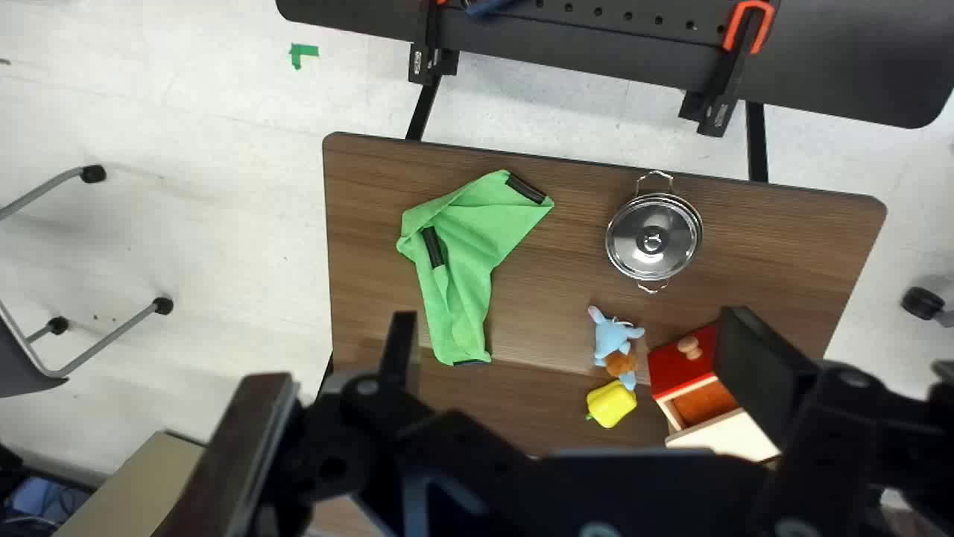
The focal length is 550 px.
[request] Tell me how wide the pot located at (654, 230) is. (Unit: inches) A rough figure will do. Digits only.
[reply] 4
[request] I want to know how far the pot located at (654, 230) is from the camera. (Unit: inches) A rough figure will do. Digits only.
[reply] 23
[request] I want to know how far the green towel located at (475, 222) is from the camera. (Unit: inches) A rough figure will do. Digits only.
[reply] 26
